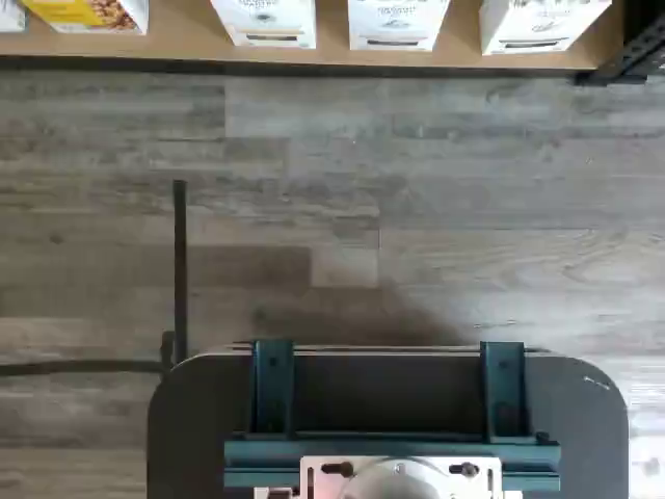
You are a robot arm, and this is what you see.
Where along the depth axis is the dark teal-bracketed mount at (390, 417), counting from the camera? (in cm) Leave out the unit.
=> 64.5
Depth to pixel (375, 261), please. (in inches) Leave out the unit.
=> 38.9
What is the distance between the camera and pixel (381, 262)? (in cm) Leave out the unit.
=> 98.8
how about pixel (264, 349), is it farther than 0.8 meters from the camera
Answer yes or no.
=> no
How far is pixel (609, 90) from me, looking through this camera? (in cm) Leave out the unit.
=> 98.3
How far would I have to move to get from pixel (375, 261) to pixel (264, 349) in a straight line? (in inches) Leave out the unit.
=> 15.2
